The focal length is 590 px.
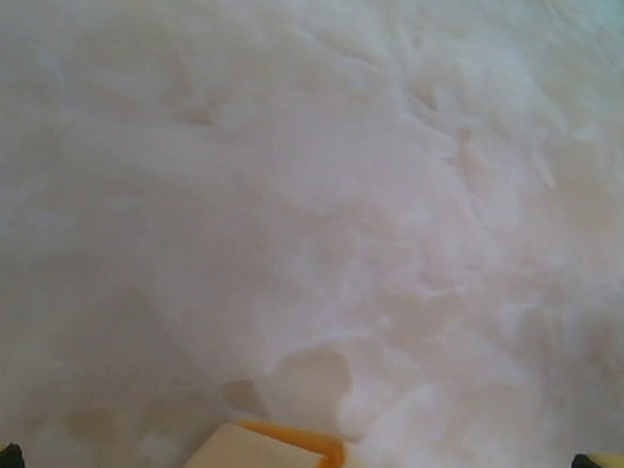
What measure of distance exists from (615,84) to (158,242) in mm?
240

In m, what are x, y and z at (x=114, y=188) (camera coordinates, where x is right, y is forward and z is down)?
(-0.045, 0.132, -0.010)

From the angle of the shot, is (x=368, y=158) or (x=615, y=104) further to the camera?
(x=615, y=104)

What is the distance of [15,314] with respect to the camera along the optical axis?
116 millimetres

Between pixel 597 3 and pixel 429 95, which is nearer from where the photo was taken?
pixel 429 95

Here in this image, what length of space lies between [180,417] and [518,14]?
0.202m

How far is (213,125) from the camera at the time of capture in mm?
150

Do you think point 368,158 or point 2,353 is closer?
point 2,353

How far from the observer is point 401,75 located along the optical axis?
7.67 inches

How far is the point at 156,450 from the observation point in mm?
128

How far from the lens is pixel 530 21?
246 mm

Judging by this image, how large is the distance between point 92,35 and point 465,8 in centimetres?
14.1

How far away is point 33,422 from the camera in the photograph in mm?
115

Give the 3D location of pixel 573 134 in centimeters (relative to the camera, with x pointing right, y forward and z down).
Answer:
(11.0, 25.3, -4.2)

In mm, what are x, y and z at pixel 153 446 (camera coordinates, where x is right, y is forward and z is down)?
(-35, 128, 47)

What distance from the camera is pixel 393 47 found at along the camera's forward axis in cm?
19.4

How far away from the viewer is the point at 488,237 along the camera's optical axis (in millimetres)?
209

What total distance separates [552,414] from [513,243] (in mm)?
65

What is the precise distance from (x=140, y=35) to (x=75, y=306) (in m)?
0.067

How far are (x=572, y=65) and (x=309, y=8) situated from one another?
0.141 m

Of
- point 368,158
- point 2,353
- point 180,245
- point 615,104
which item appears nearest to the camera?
point 2,353

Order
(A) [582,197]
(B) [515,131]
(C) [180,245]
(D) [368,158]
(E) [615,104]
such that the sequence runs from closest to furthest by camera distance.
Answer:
(C) [180,245] → (D) [368,158] → (B) [515,131] → (A) [582,197] → (E) [615,104]

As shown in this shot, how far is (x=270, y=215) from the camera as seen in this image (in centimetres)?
15.6
